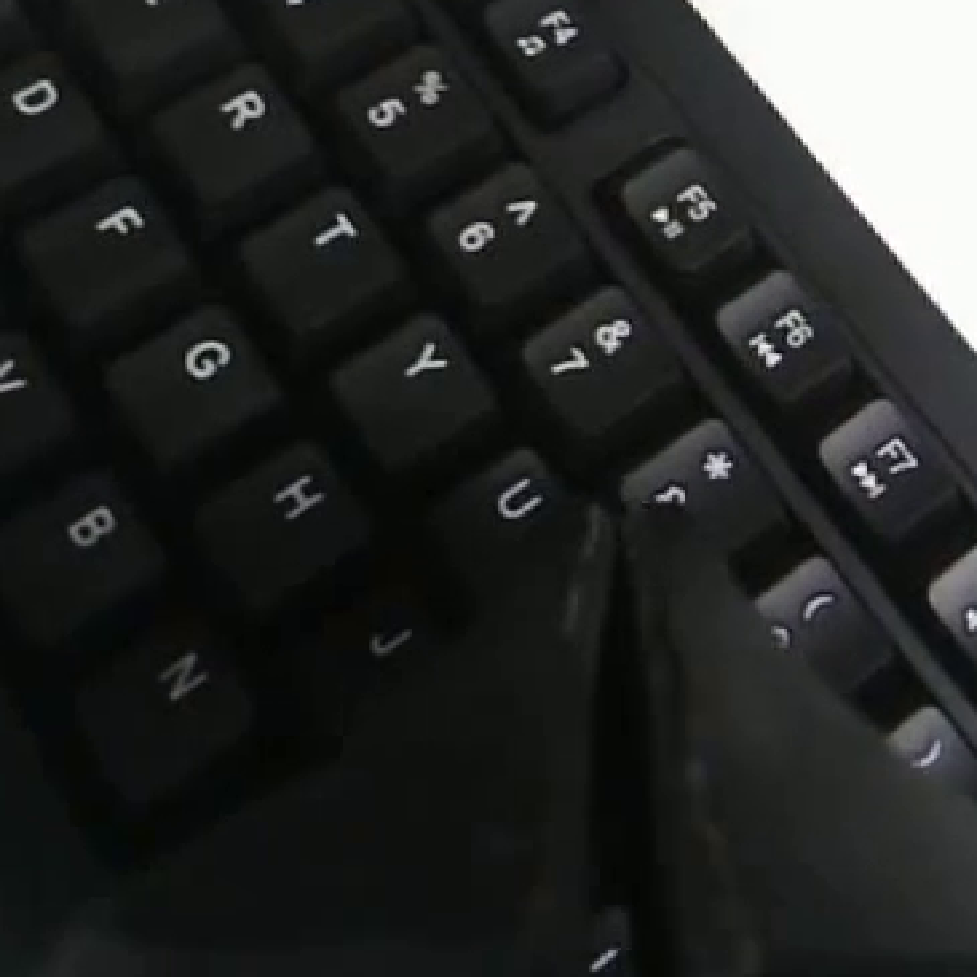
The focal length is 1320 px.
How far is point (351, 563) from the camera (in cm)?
13.9
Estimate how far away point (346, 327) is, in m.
0.147
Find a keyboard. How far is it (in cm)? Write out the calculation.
Pixel: (269, 210)
Endpoints: (54, 787), (815, 166)
Size in pixels = sqrt((815 - 54)^2 + (787 - 166)^2) = 982 px
Real size ≈ 10.7 cm
Distance from the camera = focal length * real size / size in pixels = 1320 * 10.7 / 982 = 14.4 cm
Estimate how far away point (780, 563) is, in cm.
14.3
